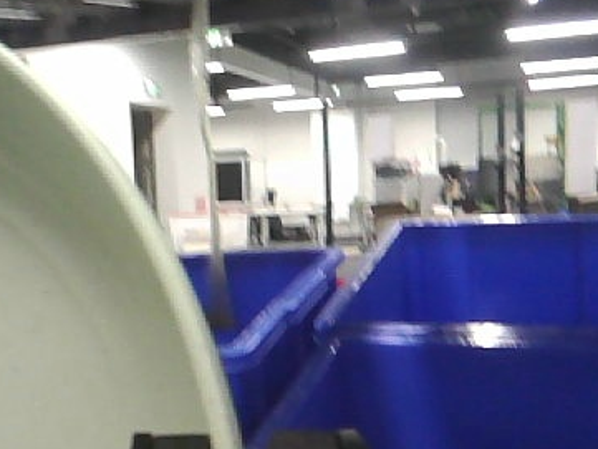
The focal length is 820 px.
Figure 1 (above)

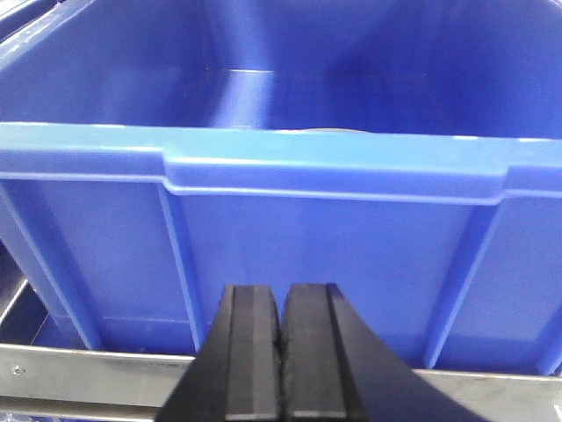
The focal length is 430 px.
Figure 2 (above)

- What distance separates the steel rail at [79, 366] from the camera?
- About 27.5cm from the camera.
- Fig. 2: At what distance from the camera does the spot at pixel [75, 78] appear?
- Estimated at 27.3cm.
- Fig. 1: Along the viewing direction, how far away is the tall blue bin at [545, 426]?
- The depth is 65.9cm.
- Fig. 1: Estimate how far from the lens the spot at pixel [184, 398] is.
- I'd estimate 12.9cm.
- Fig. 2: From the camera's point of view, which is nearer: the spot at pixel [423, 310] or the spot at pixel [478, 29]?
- The spot at pixel [423, 310] is nearer.
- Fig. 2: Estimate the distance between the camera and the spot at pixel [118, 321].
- Somewhere near 24.7cm.
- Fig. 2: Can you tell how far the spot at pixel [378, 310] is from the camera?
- Around 22.2cm.
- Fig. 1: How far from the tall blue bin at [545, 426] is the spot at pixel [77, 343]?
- Best guess: 58.5cm.
